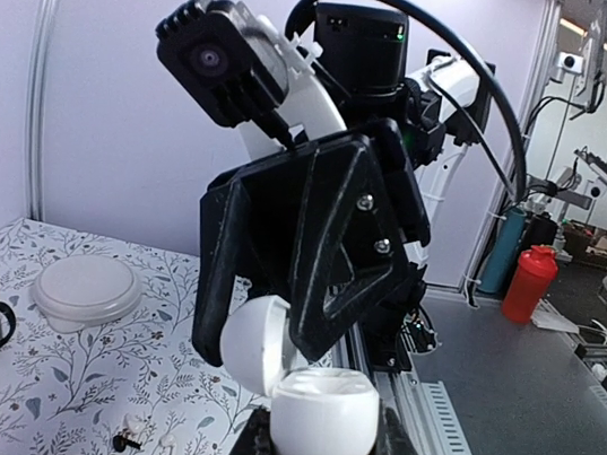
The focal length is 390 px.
camera proximity the surface at (546, 2) vs the surface at (444, 78): The surface at (444, 78)
less depth (the surface at (93, 195) vs the surface at (575, 316)): The surface at (93, 195)
direct distance the surface at (444, 78)–the surface at (546, 2): 53 centimetres
camera range to the surface at (405, 263): 17 centimetres
